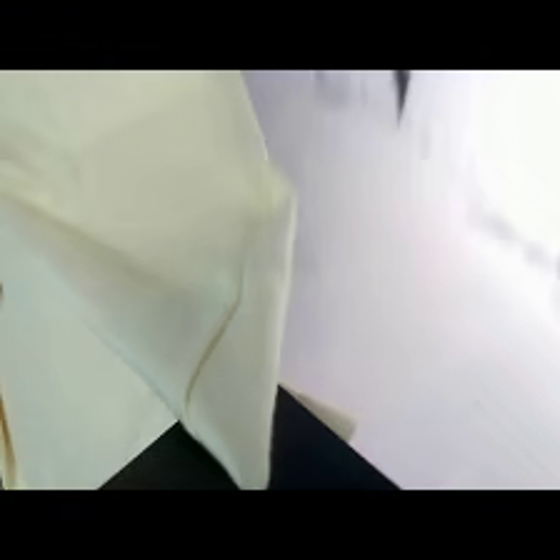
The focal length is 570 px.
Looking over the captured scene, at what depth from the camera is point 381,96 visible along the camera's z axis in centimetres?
20.9

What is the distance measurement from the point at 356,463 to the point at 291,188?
0.481 feet

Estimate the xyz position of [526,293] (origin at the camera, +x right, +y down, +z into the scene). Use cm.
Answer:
(9.2, -0.6, 18.7)

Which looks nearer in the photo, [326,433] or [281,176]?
[326,433]

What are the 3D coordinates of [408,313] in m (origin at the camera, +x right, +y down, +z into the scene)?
(0.064, 0.001, 0.221)

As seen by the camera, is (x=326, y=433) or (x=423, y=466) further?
(x=423, y=466)

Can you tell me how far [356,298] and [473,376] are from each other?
5.5 centimetres

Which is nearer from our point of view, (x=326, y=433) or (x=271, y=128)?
(x=326, y=433)

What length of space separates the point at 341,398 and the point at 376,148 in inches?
4.30

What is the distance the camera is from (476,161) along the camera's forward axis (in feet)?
0.621

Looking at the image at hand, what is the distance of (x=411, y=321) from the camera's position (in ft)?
0.724

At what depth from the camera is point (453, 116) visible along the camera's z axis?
0.628 feet

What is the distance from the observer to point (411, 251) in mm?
214

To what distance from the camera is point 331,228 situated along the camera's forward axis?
0.238m

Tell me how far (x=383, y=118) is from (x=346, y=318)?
0.266ft

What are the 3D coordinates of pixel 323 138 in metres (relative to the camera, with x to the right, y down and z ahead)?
(0.033, -0.069, 0.231)

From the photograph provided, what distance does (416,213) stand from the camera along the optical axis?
0.686ft

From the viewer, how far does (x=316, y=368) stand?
0.263 metres

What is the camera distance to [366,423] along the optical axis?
0.250m

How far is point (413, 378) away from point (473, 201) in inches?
2.85

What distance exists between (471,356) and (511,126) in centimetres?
7.8
